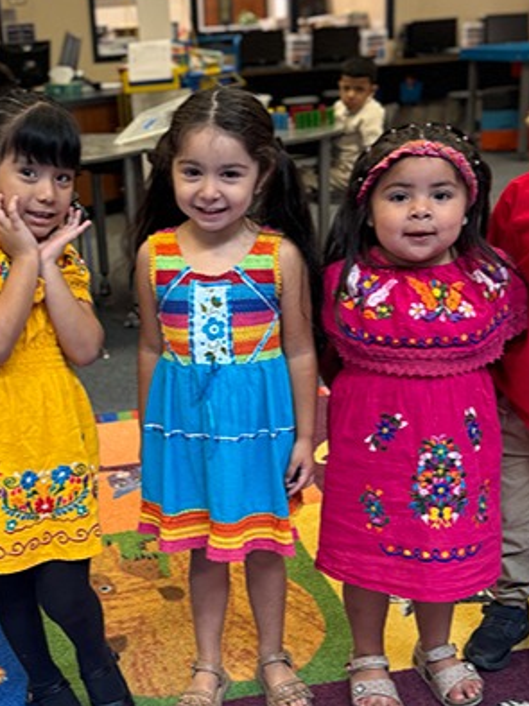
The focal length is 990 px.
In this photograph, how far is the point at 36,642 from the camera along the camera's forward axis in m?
1.36

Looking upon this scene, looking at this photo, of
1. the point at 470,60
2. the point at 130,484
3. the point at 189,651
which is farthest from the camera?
the point at 470,60

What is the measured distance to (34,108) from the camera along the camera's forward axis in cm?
121

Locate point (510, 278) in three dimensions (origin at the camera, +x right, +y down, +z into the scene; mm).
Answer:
(325, -99, 1299)

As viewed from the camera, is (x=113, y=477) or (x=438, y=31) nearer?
(x=113, y=477)

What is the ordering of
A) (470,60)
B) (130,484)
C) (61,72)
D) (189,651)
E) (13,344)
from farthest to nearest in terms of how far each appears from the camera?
(470,60)
(61,72)
(130,484)
(189,651)
(13,344)

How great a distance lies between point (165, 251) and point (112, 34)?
625 centimetres

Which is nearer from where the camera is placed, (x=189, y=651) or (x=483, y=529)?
(x=483, y=529)

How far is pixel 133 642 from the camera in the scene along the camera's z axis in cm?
162

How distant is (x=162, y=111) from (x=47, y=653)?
96.7 inches

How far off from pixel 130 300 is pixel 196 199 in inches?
98.9

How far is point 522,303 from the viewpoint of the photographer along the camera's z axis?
4.32 feet

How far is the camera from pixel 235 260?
128 centimetres

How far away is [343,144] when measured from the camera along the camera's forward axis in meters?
4.11

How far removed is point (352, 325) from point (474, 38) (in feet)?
22.4

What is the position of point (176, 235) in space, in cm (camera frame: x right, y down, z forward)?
(-11, -15, 131)

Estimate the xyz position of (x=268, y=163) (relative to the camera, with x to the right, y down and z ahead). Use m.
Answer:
(0.01, -0.24, 1.27)

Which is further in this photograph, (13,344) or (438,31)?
(438,31)

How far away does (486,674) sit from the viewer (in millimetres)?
1486

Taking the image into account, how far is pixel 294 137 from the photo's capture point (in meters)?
3.72

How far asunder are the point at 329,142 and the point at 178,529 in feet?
9.20

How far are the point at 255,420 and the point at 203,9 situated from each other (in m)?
6.55

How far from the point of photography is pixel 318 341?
1.35 meters
